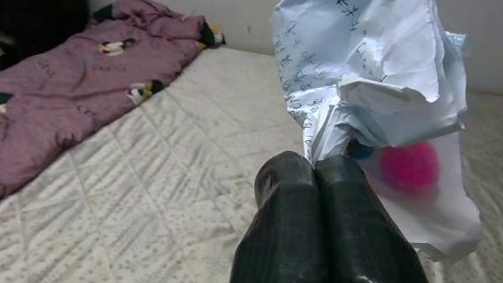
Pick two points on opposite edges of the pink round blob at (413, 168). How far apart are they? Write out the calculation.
Real size ≈ 1.9 cm
Endpoints: (381, 173), (438, 166)
Size in pixels = √((438 − 381)² + (173 − 166)²) = 57 px
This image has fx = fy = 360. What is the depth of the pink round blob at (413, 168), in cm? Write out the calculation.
Distance from the camera = focal length × real size / size in pixels = 360 × 1.9 / 57 = 12.0 cm
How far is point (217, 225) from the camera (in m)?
0.601
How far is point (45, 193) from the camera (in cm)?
62.6
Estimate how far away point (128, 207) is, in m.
0.616
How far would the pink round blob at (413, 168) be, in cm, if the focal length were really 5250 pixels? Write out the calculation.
Distance from the camera = focal length × real size / size in pixels = 5250 × 1.9 / 57 = 175.0 cm
